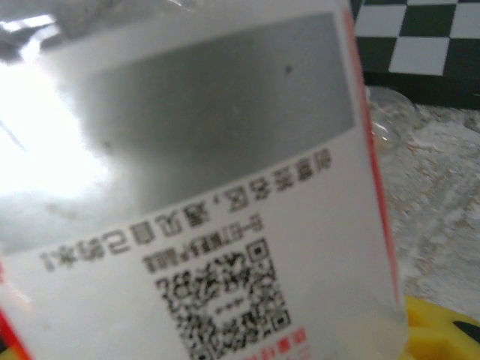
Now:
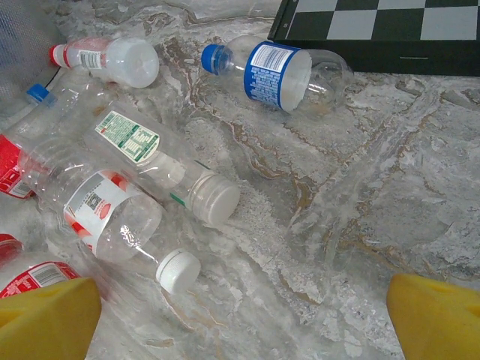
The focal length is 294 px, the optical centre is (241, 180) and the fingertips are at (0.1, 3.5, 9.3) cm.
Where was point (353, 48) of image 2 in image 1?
[419, 82]
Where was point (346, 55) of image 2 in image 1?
[409, 89]
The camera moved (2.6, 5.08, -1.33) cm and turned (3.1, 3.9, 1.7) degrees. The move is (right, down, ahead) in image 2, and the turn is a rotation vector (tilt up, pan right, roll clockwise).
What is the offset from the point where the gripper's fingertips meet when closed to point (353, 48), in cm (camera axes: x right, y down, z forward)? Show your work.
Same point in image 1: (419, 82)
Lens distortion: small
Without the rotation = (419, 82) rotated by (-3.1, -3.9, -1.7) degrees = (388, 98)
Parallax in y = 98 - 48 = 50 px
Pixels from centre = 98 - 180 = -82 px
Depth = (focal length * move down - pixels from centre * move ahead) / parallax = (294 * 5.08 - (-82) * (-1.33)) / 50 = (1493.52 - 109.06) / 50 = 1384.46 / 50 = 27.7 cm
Right of the camera: about 10.7 cm
Down from the camera: about -12.5 cm
From the fingertips = (right, down, depth) - fingertips = (10.7, -12.5, 27.7) - (0.1, 3.5, 9.3) = (10.6, -16.0, 18.4) cm
Between the fingers? no
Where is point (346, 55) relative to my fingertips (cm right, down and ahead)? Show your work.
Same point in image 1: (409, 89)
Lens distortion: small
Without the rotation = (409, 89) rotated by (-3.1, -3.9, -1.7) degrees = (379, 105)
Parallax in y = 105 - 55 = 50 px
Pixels from centre = 105 - 180 = -75 px
Depth = (focal length * move down - pixels from centre * move ahead) / parallax = (294 * 5.08 - (-75) * (-1.33)) / 50 = (1493.52 - 99.75) / 50 = 1393.77 / 50 = 27.9 cm
Right of the camera: about 10.1 cm
Down from the camera: about -11.9 cm
From the fingertips = (right, down, depth) - fingertips = (10.1, -11.9, 27.9) - (0.1, 3.5, 9.3) = (10.0, -15.4, 18.6) cm
Between the fingers? no
